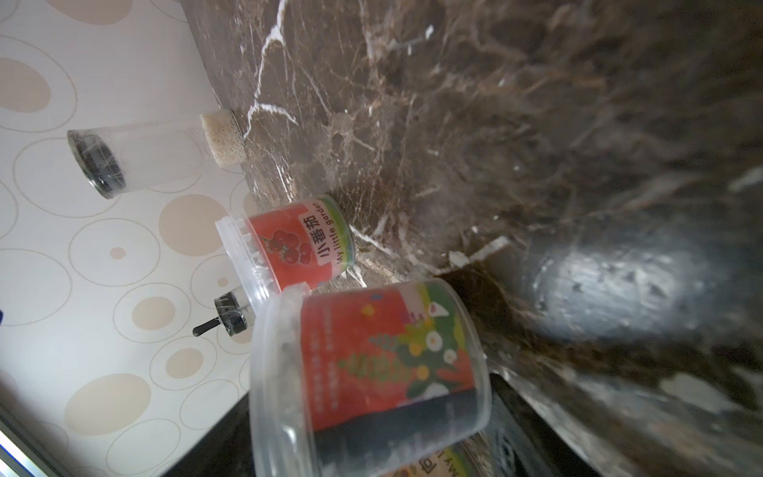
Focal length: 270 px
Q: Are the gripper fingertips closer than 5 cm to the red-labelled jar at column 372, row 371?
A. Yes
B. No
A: A
